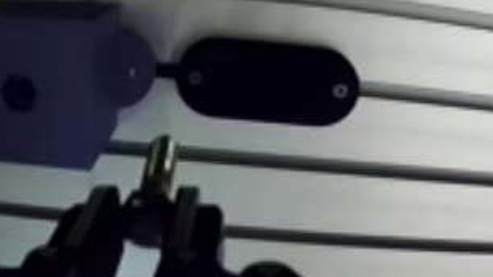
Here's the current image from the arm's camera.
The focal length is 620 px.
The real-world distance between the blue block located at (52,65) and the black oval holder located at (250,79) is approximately 4.4 inches.
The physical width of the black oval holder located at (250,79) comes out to 1.8 inches.
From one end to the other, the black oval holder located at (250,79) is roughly 4.1 inches.
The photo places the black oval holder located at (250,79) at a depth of 13.5 inches.
